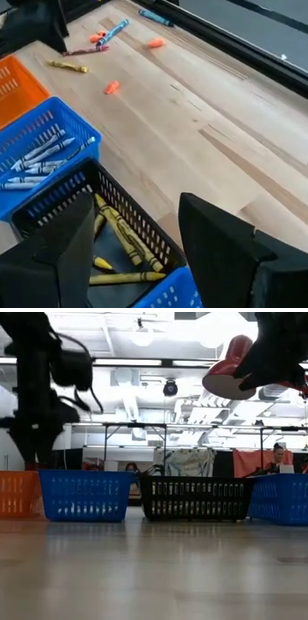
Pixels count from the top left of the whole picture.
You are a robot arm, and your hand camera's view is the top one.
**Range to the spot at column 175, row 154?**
38 cm.

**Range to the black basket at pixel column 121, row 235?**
31 cm.

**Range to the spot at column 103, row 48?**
52 cm.

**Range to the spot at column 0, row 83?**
46 cm.

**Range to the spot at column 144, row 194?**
35 cm.

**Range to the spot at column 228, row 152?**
37 cm.

